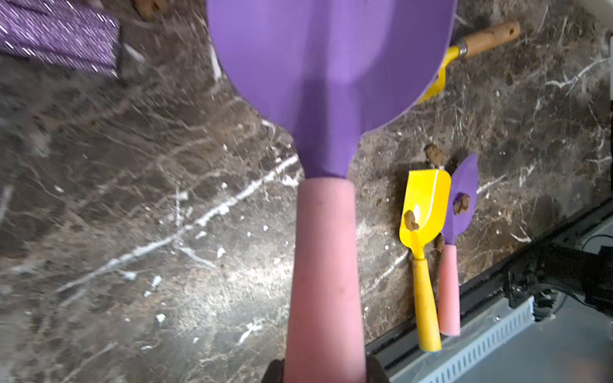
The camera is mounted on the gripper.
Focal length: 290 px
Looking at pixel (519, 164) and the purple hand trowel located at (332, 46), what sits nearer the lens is the purple hand trowel located at (332, 46).
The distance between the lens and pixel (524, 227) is 44.8 centimeters.
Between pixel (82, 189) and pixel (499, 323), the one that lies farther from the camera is pixel (499, 323).
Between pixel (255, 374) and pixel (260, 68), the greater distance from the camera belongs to pixel (255, 374).
